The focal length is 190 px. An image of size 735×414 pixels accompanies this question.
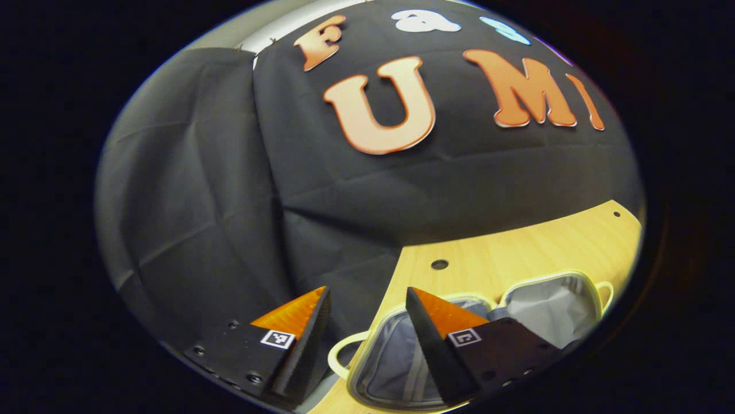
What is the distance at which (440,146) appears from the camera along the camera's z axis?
47.5 centimetres

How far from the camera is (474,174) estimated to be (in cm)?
48.5

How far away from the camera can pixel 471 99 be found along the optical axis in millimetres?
365

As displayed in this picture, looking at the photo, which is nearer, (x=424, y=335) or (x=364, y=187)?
(x=424, y=335)

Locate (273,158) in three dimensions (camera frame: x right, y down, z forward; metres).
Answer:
(-0.392, -0.249, 0.669)

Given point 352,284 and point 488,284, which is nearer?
point 488,284

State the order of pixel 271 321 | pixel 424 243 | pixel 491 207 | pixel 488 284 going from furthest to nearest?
pixel 424 243 → pixel 491 207 → pixel 488 284 → pixel 271 321

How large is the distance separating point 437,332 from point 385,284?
735mm

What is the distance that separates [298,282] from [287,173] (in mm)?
515

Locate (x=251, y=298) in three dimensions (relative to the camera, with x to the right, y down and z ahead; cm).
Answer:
(-39.4, 34.1, 47.0)

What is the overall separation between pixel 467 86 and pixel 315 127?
1.680 feet

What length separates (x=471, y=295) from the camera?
29.3 centimetres

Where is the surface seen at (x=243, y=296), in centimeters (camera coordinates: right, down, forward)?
(-41.1, 32.4, 44.8)

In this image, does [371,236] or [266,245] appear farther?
[371,236]

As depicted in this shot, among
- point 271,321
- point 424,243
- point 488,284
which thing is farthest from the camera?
point 424,243

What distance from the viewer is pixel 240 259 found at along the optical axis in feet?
1.625

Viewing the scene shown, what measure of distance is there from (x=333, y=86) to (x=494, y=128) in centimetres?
51.5

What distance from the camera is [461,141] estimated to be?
1.462 feet

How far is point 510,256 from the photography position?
1.399 ft

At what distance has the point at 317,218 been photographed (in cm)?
75.6

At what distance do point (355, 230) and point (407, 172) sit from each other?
1.120 feet

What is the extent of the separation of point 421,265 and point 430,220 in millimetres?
180

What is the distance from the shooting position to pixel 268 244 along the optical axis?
23.90 inches
